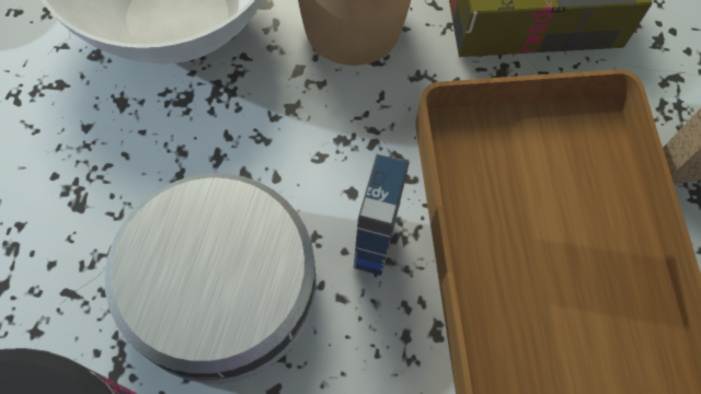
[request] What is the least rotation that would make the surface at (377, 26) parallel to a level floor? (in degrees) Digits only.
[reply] 86
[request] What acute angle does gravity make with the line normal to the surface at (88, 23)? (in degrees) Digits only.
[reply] 58
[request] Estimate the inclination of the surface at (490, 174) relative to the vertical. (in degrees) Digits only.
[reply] 90
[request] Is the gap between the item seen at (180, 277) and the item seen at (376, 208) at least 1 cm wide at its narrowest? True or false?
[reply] true
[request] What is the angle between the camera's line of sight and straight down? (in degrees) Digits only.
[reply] 23
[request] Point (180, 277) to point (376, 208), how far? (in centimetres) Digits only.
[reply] 8
